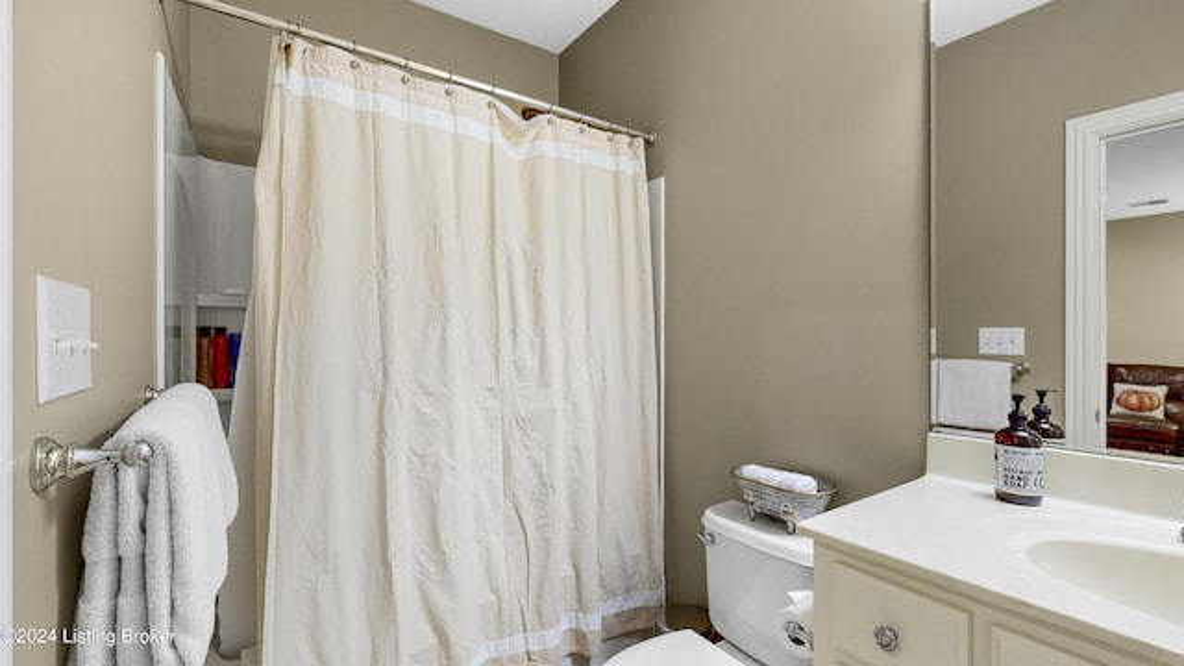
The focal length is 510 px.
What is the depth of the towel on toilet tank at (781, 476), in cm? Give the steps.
Edges: (735, 470), (819, 487)
Real span ≈ 23.1 cm
Span in pixels = √((819 − 735)² + (487 − 470)²) = 86 px
Distance from the camera = focal length × real span ÷ span in pixels = 510 × 23.1 ÷ 86 = 137.0 cm
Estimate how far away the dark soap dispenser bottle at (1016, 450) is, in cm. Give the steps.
Edges: (1018, 393), (1018, 505)
Real span ≈ 22.2 cm
Span in pixels = 505 − 393 = 112 px
Distance from the camera = focal length × real span ÷ span in pixels = 510 × 22.2 ÷ 112 = 101.1 cm
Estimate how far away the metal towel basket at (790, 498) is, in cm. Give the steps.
Edges: (731, 472), (829, 504)
Real span ≈ 27.6 cm
Span in pixels = √((829 − 731)² + (504 − 472)²) = 103 px
Distance from the camera = focal length × real span ÷ span in pixels = 510 × 27.6 ÷ 103 = 136.7 cm
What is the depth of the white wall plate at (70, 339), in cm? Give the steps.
Edges: (42, 275), (44, 404)
Real span ≈ 16.0 cm
Span in pixels = √((44 − 42)² + (404 − 275)²) = 129 px
Distance from the camera = focal length × real span ÷ span in pixels = 510 × 16.0 ÷ 129 = 63.3 cm
